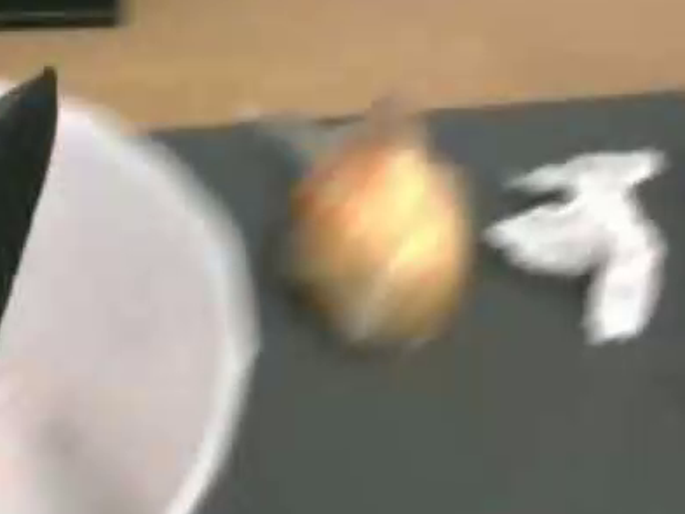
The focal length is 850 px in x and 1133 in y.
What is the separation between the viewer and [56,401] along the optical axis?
0.961 ft

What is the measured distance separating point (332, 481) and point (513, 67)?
41.7 centimetres

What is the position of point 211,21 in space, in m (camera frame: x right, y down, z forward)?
(-0.112, -0.151, 0.713)

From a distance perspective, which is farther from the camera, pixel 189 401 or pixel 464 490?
pixel 464 490

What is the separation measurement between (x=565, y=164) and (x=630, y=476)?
0.756 feet

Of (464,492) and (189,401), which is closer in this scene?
(189,401)

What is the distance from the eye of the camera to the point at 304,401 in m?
0.37

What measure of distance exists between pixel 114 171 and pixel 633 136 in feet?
1.41

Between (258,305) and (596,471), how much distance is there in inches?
6.23

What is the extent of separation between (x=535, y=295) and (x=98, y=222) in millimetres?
244

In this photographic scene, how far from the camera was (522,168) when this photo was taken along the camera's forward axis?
54.9cm

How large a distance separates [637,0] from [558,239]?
0.47 metres

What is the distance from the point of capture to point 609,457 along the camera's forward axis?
0.37 meters

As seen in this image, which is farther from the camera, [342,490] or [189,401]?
[342,490]

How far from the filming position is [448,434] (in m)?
0.36

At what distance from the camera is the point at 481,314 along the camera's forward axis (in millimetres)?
429

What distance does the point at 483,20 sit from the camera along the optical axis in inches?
30.06

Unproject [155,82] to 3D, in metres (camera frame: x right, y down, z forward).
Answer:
(-0.139, -0.098, 0.624)

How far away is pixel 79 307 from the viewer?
11.35 inches

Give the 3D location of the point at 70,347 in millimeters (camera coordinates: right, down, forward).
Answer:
(-93, 23, 291)

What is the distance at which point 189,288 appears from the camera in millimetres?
253
